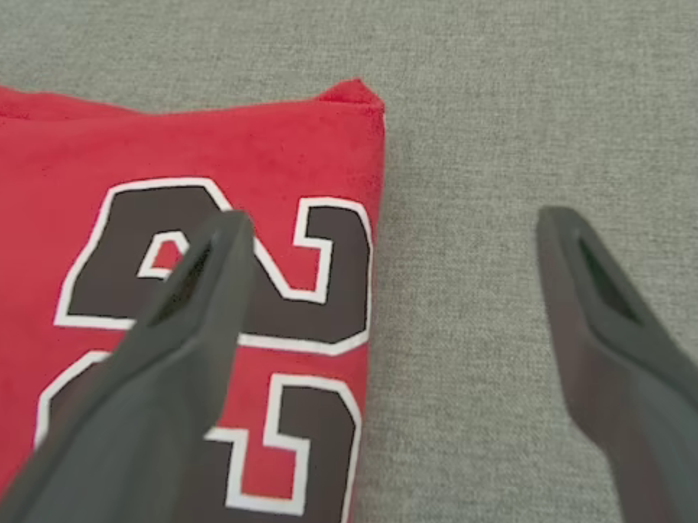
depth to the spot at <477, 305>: 0.203 m.
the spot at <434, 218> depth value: 0.217 m.
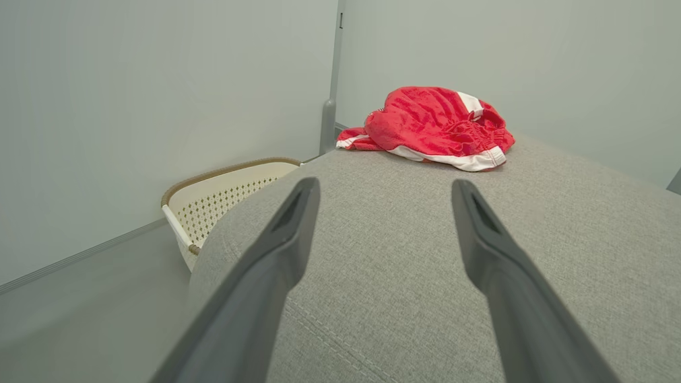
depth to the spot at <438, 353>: 0.225 m.
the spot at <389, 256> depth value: 0.278 m.
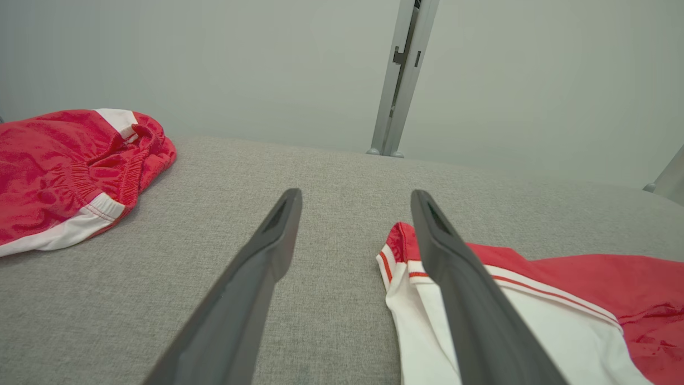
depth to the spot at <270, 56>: 0.603 m.
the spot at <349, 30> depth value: 0.581 m.
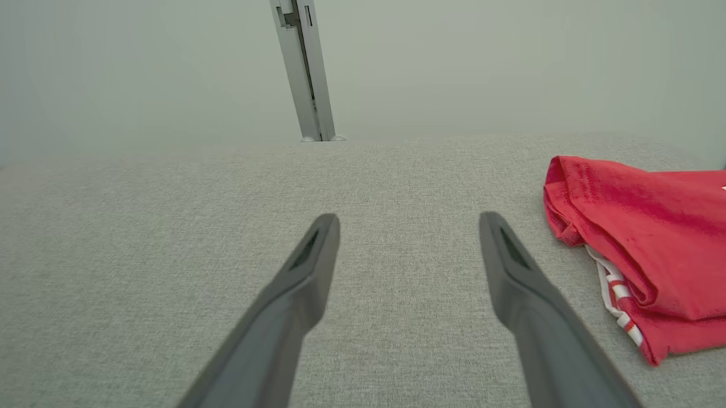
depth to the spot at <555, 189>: 0.277 m.
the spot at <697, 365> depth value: 0.178 m.
